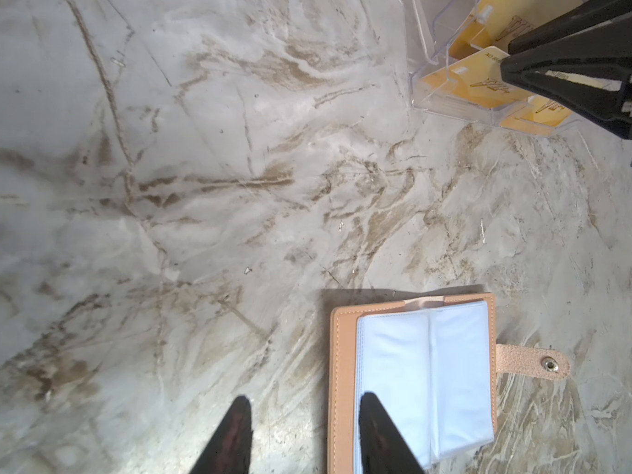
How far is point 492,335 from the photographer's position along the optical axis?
251mm

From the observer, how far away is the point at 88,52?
132 mm

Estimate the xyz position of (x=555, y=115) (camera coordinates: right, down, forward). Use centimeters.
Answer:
(22.2, -10.6, 29.9)

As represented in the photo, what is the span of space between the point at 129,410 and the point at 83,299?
1.94 inches

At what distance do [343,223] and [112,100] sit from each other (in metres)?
0.132

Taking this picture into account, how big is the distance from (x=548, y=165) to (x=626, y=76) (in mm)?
192

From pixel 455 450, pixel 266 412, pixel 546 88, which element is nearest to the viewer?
pixel 266 412

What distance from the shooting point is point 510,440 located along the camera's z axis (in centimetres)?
27.2

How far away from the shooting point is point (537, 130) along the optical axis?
0.317 metres

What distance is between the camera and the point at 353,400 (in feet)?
0.585

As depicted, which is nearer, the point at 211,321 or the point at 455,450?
the point at 211,321

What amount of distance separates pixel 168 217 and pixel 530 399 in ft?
1.106

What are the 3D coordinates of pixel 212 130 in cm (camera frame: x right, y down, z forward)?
(-5.3, -5.0, 15.7)

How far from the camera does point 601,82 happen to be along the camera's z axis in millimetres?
215

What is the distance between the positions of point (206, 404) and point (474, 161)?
0.260 metres

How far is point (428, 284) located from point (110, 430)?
8.00 inches

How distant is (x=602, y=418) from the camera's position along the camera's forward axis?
1.189 feet

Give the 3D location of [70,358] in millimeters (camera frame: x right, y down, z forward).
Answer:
(-100, 46, 122)

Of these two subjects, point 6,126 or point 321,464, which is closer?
point 6,126

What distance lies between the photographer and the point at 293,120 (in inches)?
7.14

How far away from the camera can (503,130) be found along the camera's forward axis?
0.962 feet

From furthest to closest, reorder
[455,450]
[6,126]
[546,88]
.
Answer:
[455,450] > [546,88] > [6,126]
